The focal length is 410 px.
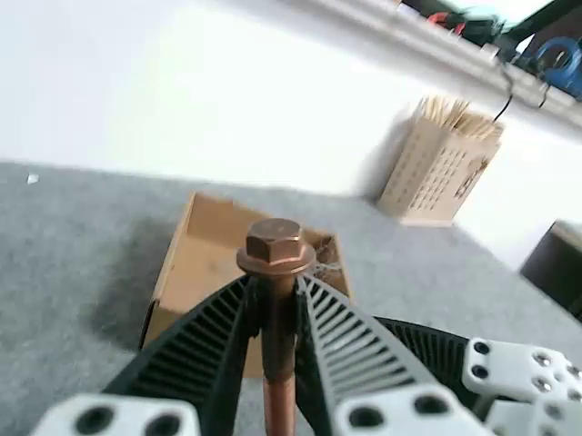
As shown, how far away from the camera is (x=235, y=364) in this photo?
0.098 m

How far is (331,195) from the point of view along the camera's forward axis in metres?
0.648

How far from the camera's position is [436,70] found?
61.7 cm

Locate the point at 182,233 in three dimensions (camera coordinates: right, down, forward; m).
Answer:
(-0.093, 0.013, 0.352)

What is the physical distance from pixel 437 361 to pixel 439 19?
2.052ft

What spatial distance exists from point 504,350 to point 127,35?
409mm

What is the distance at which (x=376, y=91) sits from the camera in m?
0.584

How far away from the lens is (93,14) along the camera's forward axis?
0.373 metres

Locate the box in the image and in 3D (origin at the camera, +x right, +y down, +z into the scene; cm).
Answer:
(195, 263), at (-8.7, 4.1, 37.5)

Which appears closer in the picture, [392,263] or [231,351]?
[231,351]

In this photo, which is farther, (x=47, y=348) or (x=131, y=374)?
(x=47, y=348)

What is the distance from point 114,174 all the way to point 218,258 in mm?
169

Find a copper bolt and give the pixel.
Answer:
(274, 301)

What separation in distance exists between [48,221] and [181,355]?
0.327m

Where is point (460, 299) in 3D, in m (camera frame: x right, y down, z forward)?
(0.212, 0.101, 0.514)

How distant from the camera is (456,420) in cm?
6.9

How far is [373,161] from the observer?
0.663 m

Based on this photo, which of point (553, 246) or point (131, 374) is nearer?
point (131, 374)

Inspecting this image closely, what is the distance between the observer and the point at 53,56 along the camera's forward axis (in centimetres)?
37.6
